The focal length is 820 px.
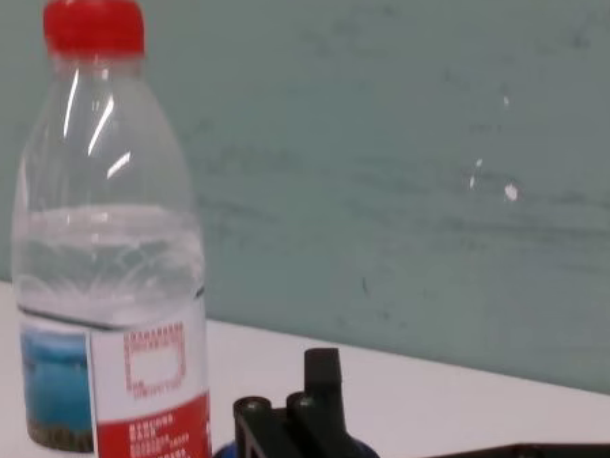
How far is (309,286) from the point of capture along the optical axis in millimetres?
626

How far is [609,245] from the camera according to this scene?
50.1 centimetres

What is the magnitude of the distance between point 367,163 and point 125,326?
342 mm

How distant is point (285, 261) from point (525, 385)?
0.663ft

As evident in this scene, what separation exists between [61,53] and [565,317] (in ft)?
1.21

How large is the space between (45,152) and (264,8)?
36.8 cm

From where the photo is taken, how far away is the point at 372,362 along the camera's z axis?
576mm

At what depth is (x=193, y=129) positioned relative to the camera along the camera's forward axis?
66.0cm

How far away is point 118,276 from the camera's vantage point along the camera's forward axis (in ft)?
0.86

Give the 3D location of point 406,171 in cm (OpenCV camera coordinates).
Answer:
(7.0, -3.9, 56.5)

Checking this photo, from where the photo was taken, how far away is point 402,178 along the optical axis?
22.35 inches

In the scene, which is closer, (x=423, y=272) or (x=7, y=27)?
(x=423, y=272)

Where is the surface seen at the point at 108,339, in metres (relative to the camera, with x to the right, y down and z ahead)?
(-0.063, 0.035, 0.262)

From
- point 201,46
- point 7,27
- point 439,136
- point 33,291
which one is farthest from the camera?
point 7,27

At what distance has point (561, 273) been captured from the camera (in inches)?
20.45

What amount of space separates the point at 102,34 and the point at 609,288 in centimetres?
36.0

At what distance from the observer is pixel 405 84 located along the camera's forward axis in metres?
0.55

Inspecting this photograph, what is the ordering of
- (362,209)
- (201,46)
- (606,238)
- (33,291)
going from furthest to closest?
(201,46) > (362,209) > (606,238) > (33,291)

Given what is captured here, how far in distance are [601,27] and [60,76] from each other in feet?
1.09

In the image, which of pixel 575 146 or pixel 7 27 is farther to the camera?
pixel 7 27

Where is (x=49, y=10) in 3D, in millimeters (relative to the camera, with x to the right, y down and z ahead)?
(-82, -70, 268)

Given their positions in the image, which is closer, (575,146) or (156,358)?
(156,358)

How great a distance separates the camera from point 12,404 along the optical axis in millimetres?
515
